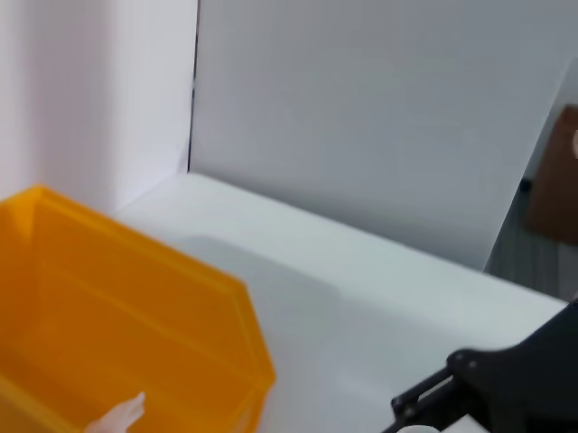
depth reading for the point at (376, 390): 46 cm.
distance from the trash can located at (118, 308) to the paper ball located at (122, 416): 9 cm.
distance camera to the paper ball located at (122, 416): 33 cm.
the point at (184, 60) depth: 65 cm.
the point at (536, 179) depth from viewpoint: 232 cm.
the trash can located at (118, 308) observed depth: 40 cm.
the point at (483, 300) camera distance: 59 cm.
